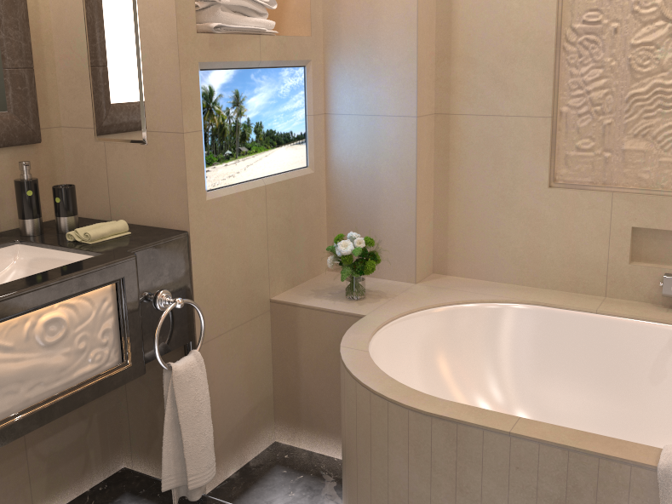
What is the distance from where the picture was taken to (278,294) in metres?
2.63

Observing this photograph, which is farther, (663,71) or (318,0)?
(318,0)

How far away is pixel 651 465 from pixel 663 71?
52.5 inches

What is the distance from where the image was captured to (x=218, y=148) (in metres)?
2.30

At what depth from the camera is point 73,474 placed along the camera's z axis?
2402 millimetres

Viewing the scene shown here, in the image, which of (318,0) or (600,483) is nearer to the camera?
(600,483)

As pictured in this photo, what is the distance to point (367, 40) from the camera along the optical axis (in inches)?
103

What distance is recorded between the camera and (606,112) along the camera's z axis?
242cm

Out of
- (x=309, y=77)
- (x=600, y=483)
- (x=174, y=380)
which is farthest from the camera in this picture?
(x=309, y=77)

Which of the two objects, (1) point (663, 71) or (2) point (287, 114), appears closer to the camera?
(1) point (663, 71)

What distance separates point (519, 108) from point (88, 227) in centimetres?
144

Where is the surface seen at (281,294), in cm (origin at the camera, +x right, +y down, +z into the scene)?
(-19, 15, 264)

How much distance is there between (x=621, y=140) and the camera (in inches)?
95.3

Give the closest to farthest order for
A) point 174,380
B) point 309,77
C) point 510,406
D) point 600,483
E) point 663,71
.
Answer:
point 600,483
point 174,380
point 663,71
point 510,406
point 309,77

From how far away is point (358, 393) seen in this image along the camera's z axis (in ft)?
6.41

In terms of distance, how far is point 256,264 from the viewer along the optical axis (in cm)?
251

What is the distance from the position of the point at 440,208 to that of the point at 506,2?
753 mm

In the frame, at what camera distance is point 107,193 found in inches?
91.9

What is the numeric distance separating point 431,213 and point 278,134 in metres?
0.65

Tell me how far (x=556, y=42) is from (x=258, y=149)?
1.04 m

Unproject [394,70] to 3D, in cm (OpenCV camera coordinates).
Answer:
(20, -63, 258)

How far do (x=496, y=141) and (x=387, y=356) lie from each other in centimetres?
86

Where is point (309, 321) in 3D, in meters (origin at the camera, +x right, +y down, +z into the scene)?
(-0.09, 0.23, 2.53)
